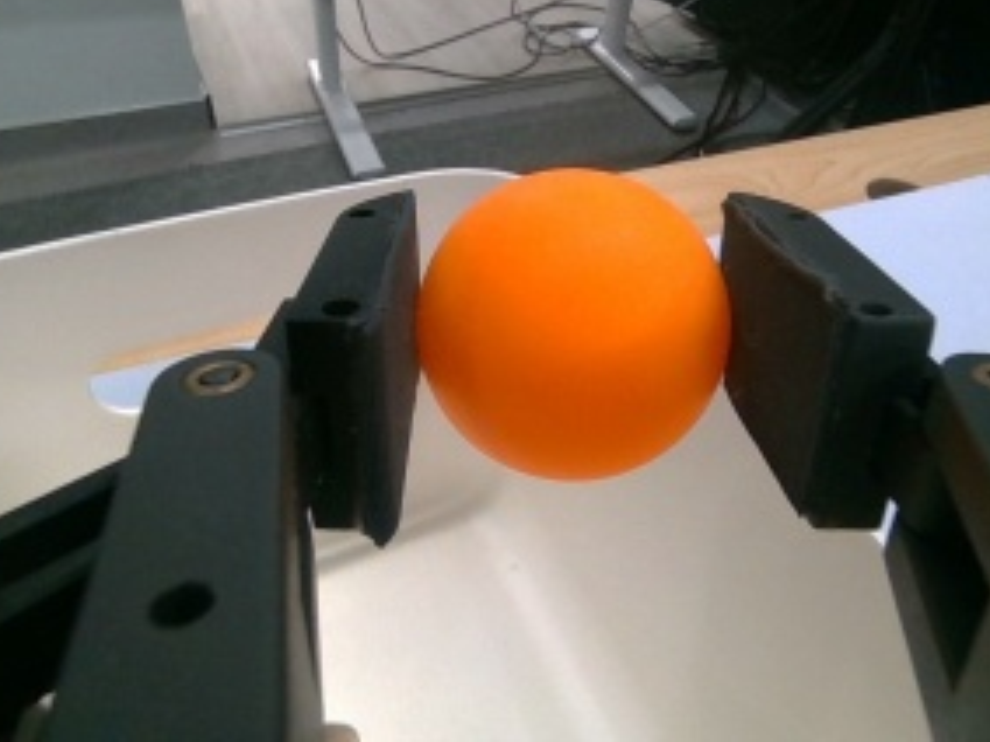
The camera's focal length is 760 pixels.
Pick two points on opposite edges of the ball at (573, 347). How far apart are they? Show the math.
Actual span ~ 4.6 cm
Edge pixels: (573, 169), (573, 481)
Apparent span = 481 - 169 = 312 px
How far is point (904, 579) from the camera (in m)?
0.08
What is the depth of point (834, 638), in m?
0.16
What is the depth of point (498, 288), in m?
0.10
